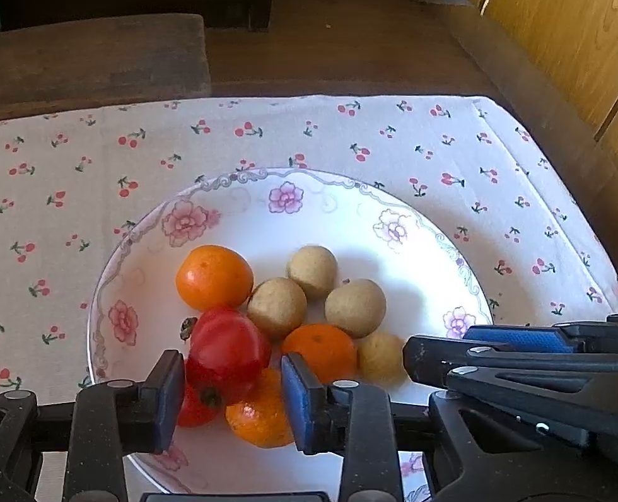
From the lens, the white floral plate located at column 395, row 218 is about 26 cm away.
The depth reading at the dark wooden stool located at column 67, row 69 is 35 cm.
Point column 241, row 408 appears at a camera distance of 17 cm.
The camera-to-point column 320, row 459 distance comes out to 19 cm.
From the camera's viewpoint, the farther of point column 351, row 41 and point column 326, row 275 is point column 351, row 41.
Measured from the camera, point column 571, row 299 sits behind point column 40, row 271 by 4 cm.
